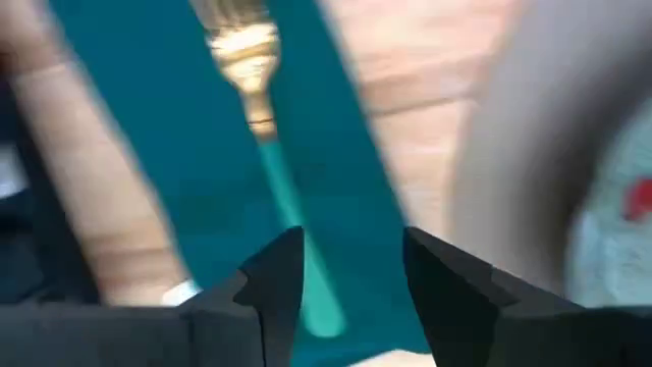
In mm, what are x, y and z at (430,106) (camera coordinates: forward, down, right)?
(155, -38, 48)

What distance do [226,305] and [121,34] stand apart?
0.542 feet

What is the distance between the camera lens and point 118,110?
17.2 centimetres

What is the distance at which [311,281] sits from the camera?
181 mm

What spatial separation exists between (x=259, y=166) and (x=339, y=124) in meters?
0.047

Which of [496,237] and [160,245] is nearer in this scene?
[496,237]

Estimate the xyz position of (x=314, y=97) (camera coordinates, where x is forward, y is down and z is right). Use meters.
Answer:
(0.159, -0.043, -0.007)

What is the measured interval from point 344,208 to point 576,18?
13.2 centimetres

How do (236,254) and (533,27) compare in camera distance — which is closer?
(533,27)

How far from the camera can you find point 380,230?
0.173 meters

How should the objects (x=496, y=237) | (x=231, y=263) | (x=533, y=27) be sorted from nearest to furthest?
(x=533, y=27) < (x=496, y=237) < (x=231, y=263)

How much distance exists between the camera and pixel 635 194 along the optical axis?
15.4 centimetres

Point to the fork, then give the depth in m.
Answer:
[267,153], 0.168 m

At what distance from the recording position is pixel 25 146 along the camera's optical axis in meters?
0.181

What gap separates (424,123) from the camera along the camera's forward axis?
0.157 m

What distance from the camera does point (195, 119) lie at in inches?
6.65

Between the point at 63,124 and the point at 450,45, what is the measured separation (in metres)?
0.205

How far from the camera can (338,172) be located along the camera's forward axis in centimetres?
16.8
